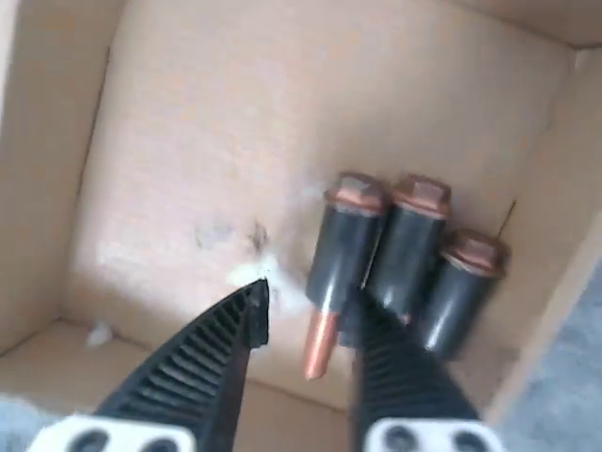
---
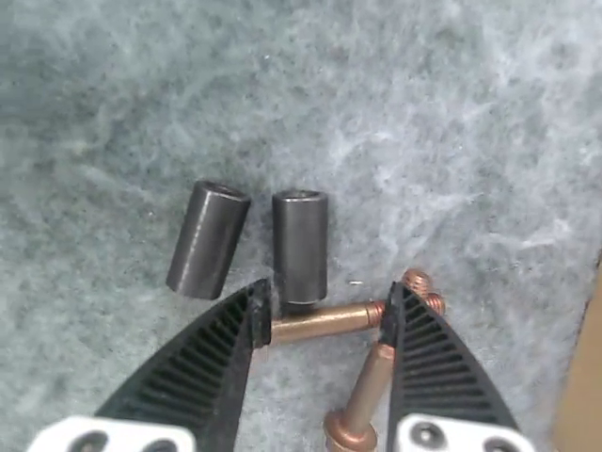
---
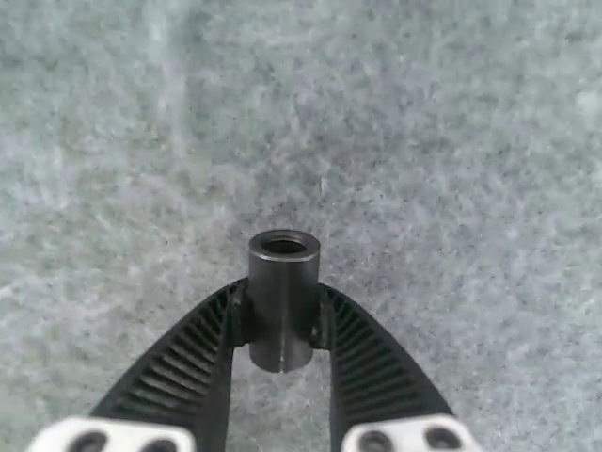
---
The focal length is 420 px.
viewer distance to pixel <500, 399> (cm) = 14.9
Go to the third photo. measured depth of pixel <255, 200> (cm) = 13.2
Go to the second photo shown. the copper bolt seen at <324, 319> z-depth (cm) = 14.7
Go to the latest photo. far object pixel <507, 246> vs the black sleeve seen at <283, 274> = pixel <507, 246>
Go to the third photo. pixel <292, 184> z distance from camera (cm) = 13.3
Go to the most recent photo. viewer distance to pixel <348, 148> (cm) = 13.2
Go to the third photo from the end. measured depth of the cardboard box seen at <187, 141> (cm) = 15.1
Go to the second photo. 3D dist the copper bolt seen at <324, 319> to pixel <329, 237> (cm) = 2.9
